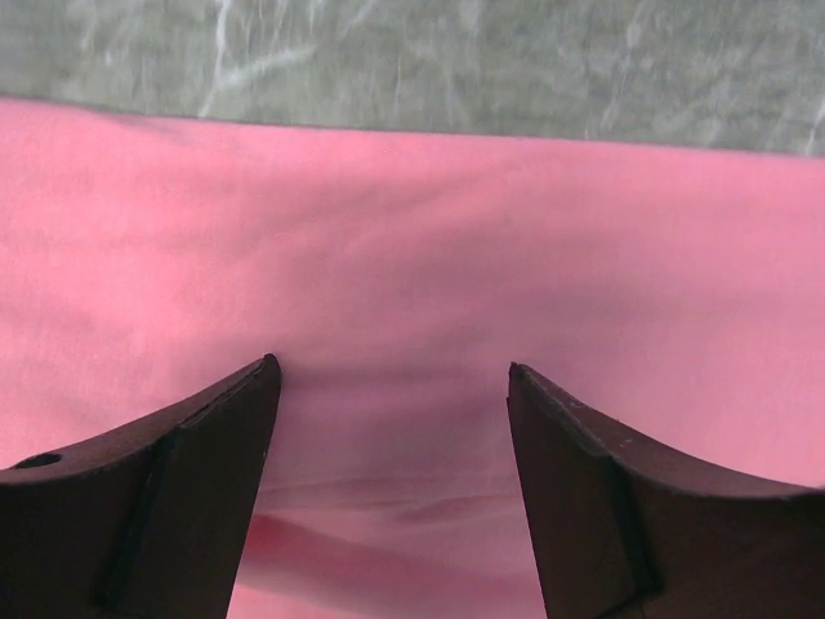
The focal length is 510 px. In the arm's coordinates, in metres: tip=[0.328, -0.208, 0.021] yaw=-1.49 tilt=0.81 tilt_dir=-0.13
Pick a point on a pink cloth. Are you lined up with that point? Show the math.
Pink cloth: at (402, 265)
Where the gripper would land if lowered straight down: (386, 367)
Gap right in the image ≈ 0.005 m
Gap up in the image ≈ 0.032 m
Image right, in the arm's axes = (cos(yaw), sin(yaw)) = (cos(-1.49), sin(-1.49)) = (0.081, -0.997)
Image up, in the arm's axes = (-sin(yaw), cos(yaw)) = (0.997, 0.081)
Move = gap right · image right + gap up · image up = 0.005 · (0.081, -0.997) + 0.032 · (0.997, 0.081) = (0.032, -0.002) m
Target = tip + move = (0.328, -0.208) + (0.032, -0.002) = (0.360, -0.210) m
Distance to move = √(0.032² + (-0.002)²) = 0.032 m
Lined up (within 0.02 m)? 0.032 ≥ 0.02, so no
